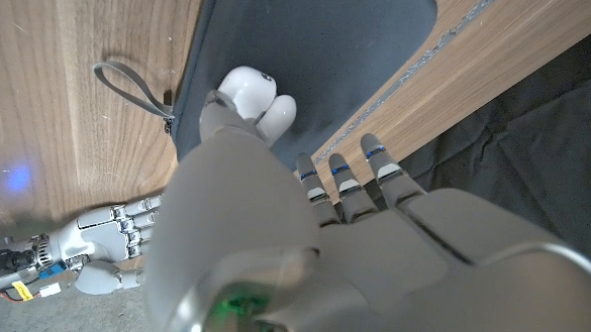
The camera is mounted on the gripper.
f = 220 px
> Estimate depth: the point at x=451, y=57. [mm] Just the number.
325
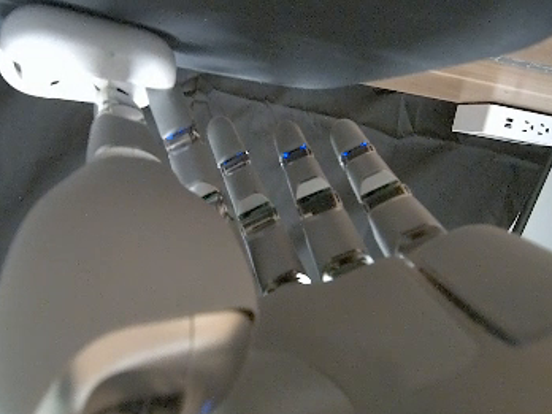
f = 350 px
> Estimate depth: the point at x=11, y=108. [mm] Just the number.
462
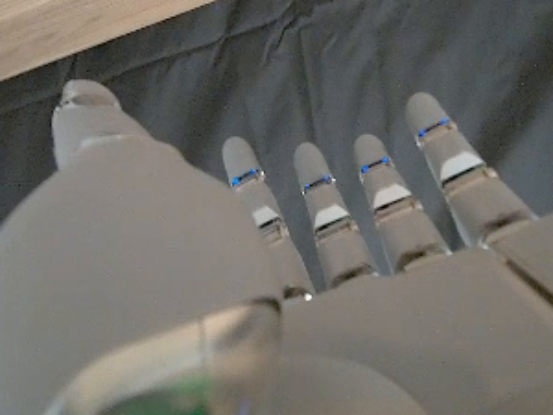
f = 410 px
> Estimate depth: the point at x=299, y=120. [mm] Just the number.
597
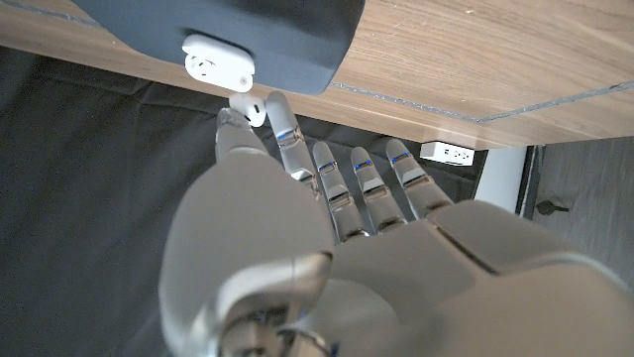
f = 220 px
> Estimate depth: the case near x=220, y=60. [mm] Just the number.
202
